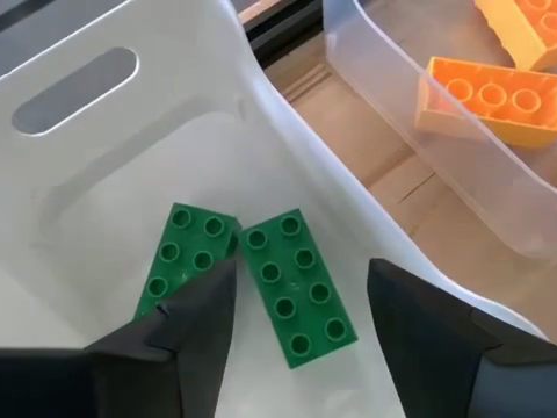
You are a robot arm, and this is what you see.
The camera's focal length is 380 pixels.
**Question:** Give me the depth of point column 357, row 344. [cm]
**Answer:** Roughly 18.1 centimetres.

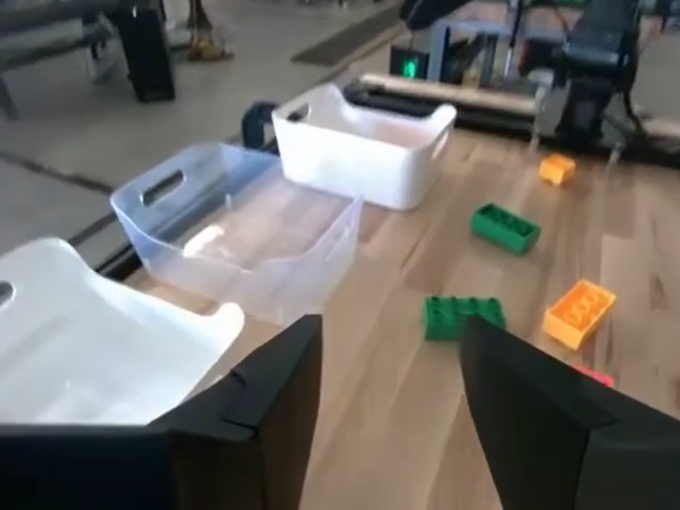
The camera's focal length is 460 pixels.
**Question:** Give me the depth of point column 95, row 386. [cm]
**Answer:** Roughly 34.0 centimetres.

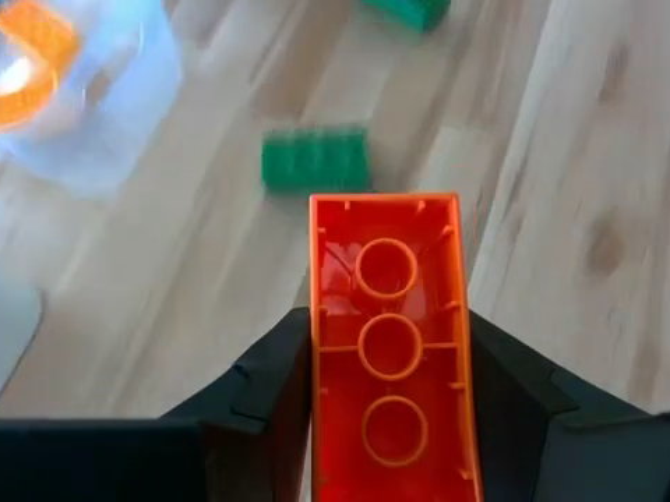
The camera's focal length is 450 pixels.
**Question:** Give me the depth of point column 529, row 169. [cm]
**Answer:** Roughly 26.4 centimetres.

